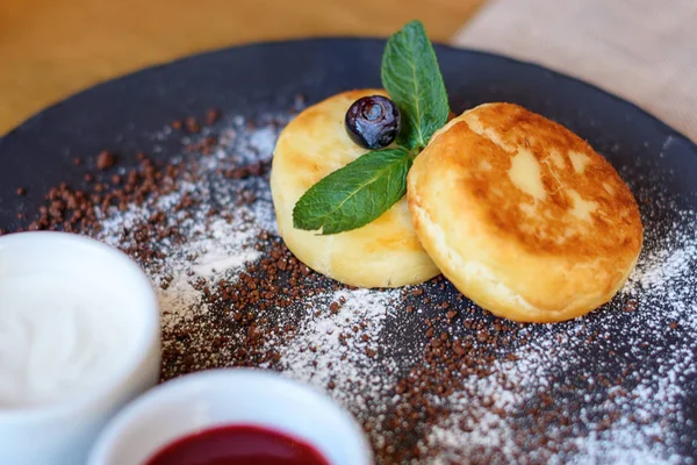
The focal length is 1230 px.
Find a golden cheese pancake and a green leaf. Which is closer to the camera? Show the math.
Golden cheese pancake: pixel (524, 215), depth ≈ 32.4 cm
Green leaf: pixel (415, 85), depth ≈ 36.1 cm
Comparison: 32.4 < 36.1
Closer to the camera: golden cheese pancake
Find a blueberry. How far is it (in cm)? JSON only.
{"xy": [373, 122], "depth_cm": 34.6}
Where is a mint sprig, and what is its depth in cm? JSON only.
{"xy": [383, 165], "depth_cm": 34.2}
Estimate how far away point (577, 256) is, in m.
0.323
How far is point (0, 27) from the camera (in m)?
0.475
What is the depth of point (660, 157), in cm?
38.5
